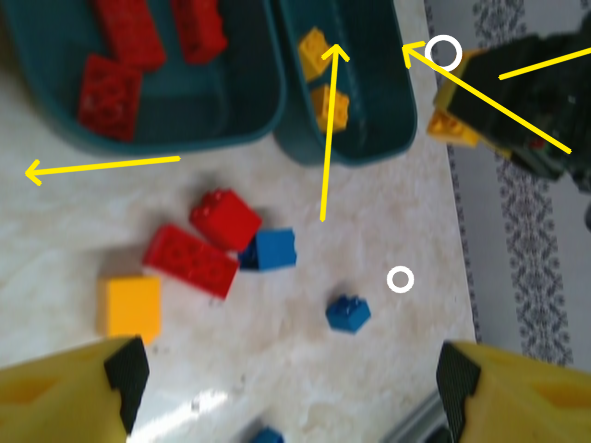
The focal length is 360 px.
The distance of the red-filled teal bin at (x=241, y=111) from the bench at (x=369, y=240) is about 22 centimetres.
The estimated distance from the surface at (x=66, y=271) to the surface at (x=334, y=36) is 36 centimetres.
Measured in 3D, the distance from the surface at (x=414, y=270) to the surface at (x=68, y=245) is 40 centimetres.
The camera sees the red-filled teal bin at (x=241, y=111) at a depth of 30 centimetres.
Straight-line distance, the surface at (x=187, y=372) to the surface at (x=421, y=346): 33 centimetres.
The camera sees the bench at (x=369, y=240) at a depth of 43 centimetres.
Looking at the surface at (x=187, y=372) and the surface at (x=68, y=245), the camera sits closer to the surface at (x=68, y=245).
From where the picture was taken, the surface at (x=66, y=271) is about 23 centimetres away.
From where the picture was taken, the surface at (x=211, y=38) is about 27 centimetres away.
